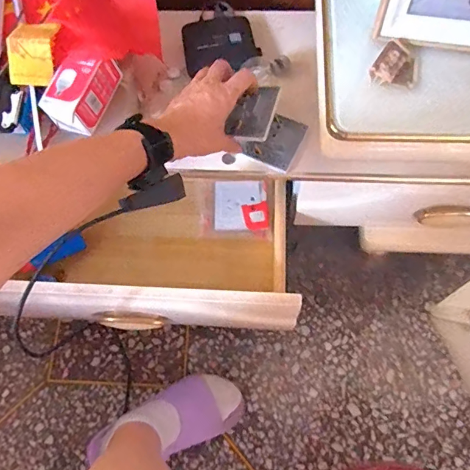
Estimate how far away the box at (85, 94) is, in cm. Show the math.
Edge pixels: (98, 59), (60, 129)
Real size ≈ 10.3 cm
Size in pixels = √((98 - 60)² + (129 - 59)²) = 80 px
Focal length ≈ 430 px
Depth = focal length × real size / size in pixels = 430 × 10.3 / 80 = 55.4 cm
